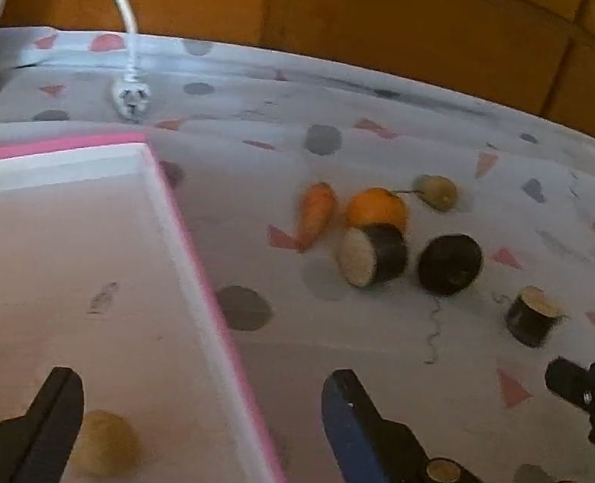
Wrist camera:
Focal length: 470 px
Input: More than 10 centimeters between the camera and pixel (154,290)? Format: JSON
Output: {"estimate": true}
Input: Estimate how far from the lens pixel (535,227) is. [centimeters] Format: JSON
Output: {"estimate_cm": 39.0}
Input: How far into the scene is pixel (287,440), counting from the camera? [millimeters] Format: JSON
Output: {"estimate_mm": 189}
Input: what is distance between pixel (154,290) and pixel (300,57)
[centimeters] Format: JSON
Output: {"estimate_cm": 33.2}
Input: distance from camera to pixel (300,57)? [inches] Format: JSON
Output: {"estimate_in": 18.4}
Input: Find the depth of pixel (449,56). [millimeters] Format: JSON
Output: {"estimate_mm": 506}
